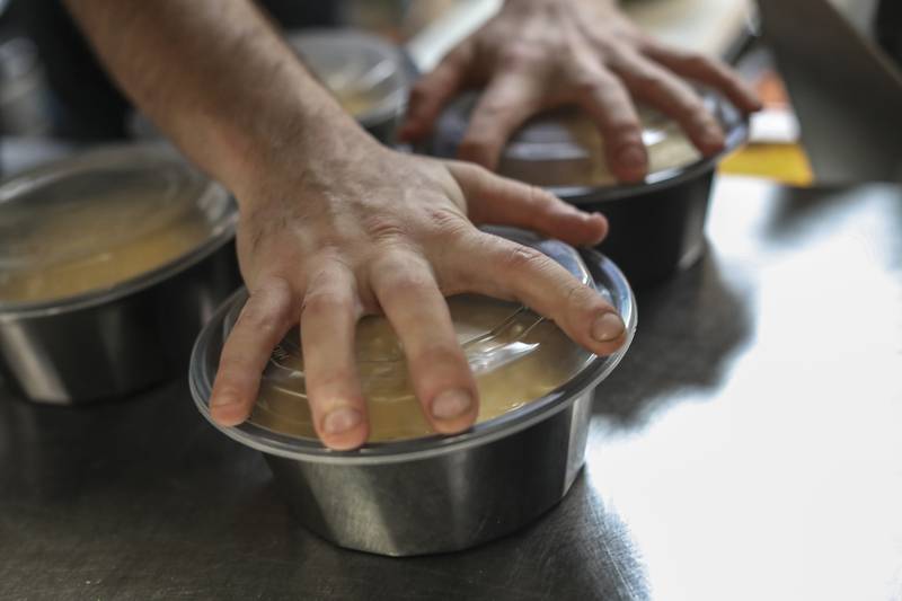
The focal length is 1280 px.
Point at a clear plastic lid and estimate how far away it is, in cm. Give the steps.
Location: (398, 423)
Endpoints: (205, 416), (635, 328)
Apparent size = sqrt((635 - 205)**2 + (416 - 328)**2) = 439 px
Real size ~ 17.0 cm
Depth = focal length * real size / apparent size = 1280 * 17.0 / 439 = 49.6 cm
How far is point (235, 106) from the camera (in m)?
0.602
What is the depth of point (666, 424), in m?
0.572
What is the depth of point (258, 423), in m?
0.497
